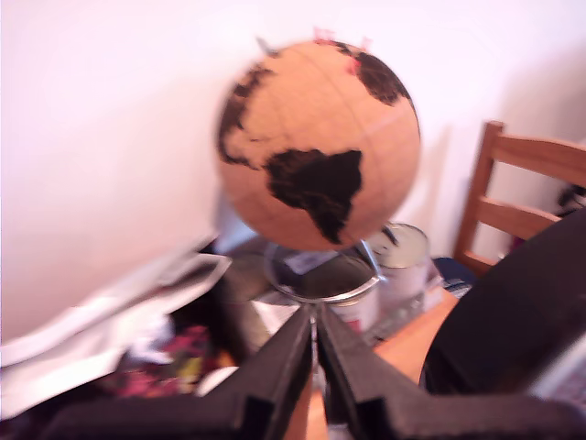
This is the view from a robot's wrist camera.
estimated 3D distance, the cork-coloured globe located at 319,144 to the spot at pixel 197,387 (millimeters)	325
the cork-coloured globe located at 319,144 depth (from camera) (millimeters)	360
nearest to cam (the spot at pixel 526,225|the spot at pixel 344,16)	spot at pixel 344,16
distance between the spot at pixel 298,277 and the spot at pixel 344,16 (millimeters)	353
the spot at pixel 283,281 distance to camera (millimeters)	556
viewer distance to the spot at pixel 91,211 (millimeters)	501
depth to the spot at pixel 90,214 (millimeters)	502
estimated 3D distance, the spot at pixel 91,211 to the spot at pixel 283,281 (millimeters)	254
